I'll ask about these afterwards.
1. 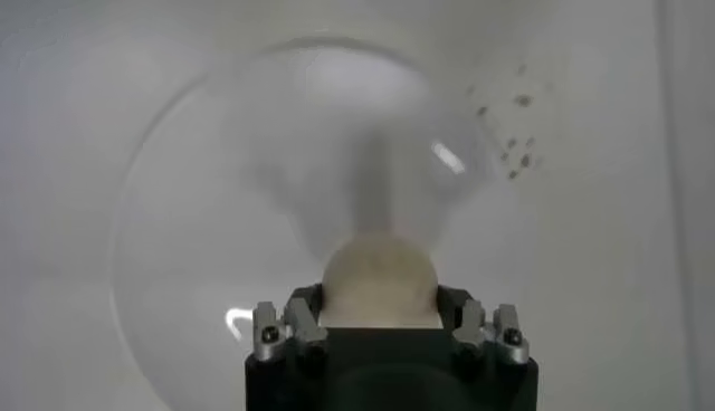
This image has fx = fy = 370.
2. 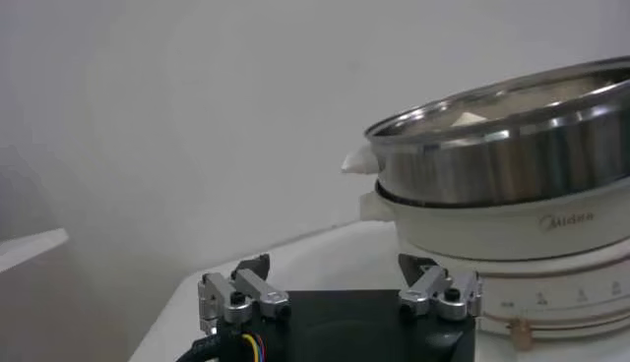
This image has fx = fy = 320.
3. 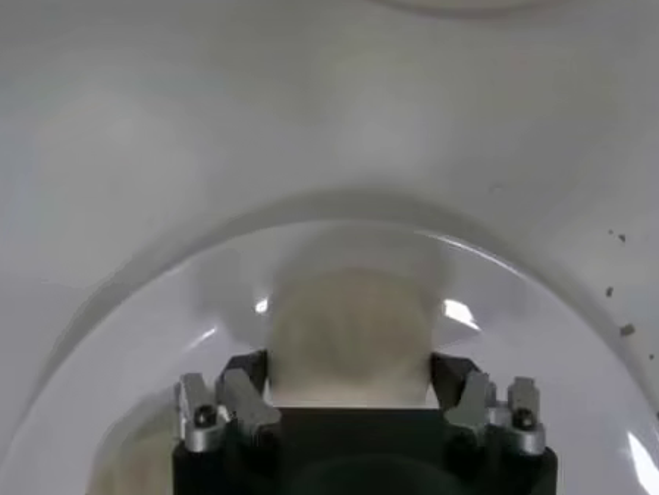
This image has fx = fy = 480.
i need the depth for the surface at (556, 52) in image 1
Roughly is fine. 0.33 m
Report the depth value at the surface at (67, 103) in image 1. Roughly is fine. 0.28 m
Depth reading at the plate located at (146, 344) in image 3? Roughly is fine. 0.22 m
